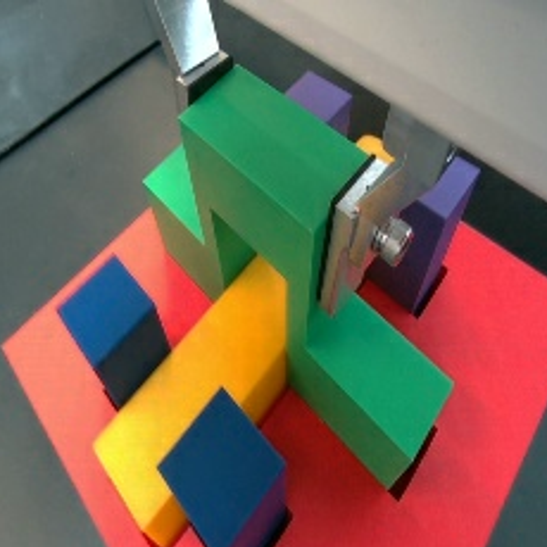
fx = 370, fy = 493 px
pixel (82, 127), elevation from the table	0.0 centimeters
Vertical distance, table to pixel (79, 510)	0.0 centimeters
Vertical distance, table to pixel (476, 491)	5.4 centimeters
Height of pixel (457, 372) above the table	5.4 centimeters
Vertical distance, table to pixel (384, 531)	5.4 centimeters
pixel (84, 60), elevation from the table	1.8 centimeters
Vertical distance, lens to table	22.7 centimeters
